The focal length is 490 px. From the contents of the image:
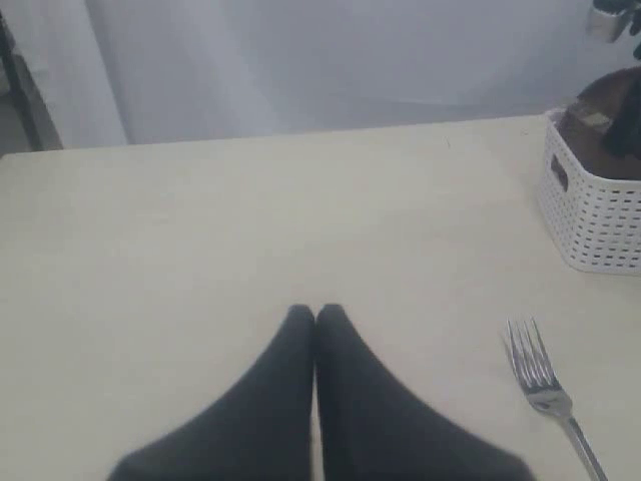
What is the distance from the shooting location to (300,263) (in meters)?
0.464

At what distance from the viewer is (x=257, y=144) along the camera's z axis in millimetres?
688

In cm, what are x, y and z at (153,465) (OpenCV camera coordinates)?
(-1.7, 2.6, 5.2)

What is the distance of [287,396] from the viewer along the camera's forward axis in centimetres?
7.4

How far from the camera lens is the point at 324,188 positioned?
0.577 metres

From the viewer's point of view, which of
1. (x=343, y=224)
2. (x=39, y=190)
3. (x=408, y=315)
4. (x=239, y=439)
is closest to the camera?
(x=239, y=439)

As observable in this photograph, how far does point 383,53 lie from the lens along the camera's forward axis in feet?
2.293

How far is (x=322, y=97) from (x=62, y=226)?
386 millimetres

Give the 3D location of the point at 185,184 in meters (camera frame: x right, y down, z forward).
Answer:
(-0.162, -0.041, 0.602)

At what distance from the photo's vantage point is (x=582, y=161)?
41.5 cm

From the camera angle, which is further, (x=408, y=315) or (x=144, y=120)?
(x=144, y=120)

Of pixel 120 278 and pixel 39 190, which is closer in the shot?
pixel 120 278

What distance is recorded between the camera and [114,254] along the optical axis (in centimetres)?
49.0

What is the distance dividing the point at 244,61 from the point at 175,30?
9.6 cm

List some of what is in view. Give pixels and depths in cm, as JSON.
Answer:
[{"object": "fork", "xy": [536, 372], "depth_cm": 34.8}, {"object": "basket", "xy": [596, 214], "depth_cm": 40.2}]

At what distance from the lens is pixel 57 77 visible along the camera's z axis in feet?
2.136

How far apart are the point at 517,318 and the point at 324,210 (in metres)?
0.227

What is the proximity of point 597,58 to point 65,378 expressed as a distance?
784 millimetres
